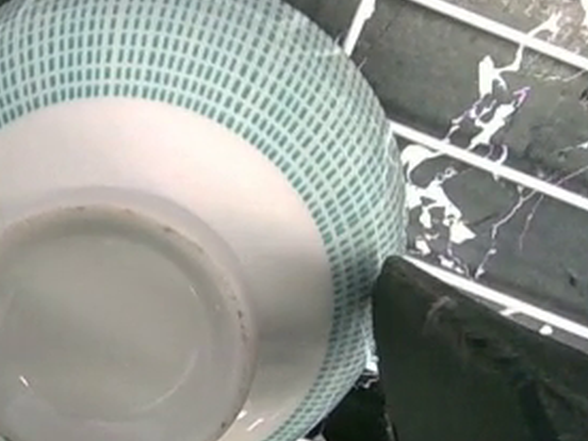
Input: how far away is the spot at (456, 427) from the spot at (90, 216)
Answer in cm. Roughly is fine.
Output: 6 cm
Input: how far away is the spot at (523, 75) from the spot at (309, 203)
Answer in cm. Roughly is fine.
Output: 11 cm
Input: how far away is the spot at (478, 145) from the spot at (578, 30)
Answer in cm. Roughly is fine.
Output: 4 cm
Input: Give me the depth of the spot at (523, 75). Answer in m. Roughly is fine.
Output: 0.22 m
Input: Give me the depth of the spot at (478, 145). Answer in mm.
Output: 230 mm
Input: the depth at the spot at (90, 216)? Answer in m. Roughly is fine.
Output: 0.12 m
